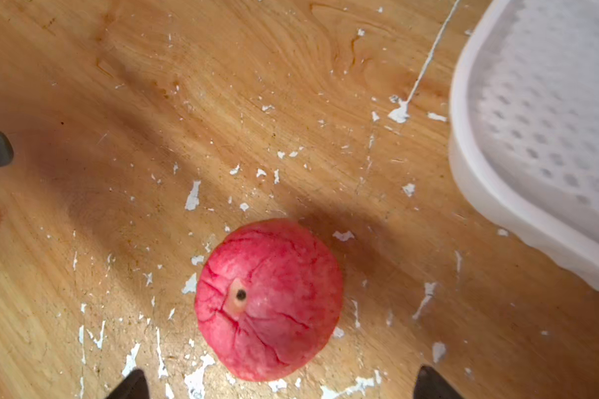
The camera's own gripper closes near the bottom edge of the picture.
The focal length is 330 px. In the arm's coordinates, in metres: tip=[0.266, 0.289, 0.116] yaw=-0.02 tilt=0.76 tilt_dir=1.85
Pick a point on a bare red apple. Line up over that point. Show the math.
Bare red apple: pixel (268, 300)
Going straight down, the gripper lands at: (315, 355)
Gap right in the image ≈ -0.015 m
Gap up in the image ≈ 0.022 m
Image right, in the arm's axes = (cos(yaw), sin(yaw)) = (cos(-0.02), sin(-0.02)) = (1.000, -0.020)
Image up, in the arm's axes = (-sin(yaw), cos(yaw)) = (0.020, 1.000)
Move = gap right · image right + gap up · image up = -0.015 · (1.000, -0.020) + 0.022 · (0.020, 1.000) = (-0.015, 0.022) m
Target = tip + move = (0.266, 0.289) + (-0.015, 0.022) = (0.251, 0.311) m
Length of the move = √((-0.015)² + 0.022²) = 0.027 m
Already lined up (within 0.02 m)? 0.027 ≥ 0.02, so no
